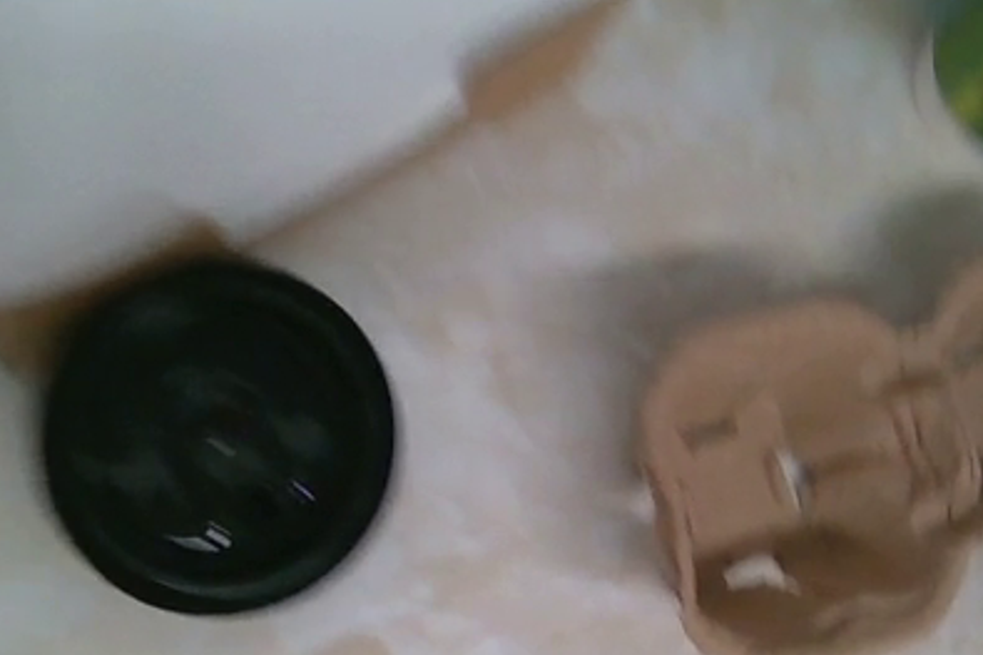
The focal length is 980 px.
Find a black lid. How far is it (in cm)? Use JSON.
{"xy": [220, 404], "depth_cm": 25.9}
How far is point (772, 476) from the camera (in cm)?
32.3
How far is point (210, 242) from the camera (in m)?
0.253
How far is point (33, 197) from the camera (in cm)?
23.7
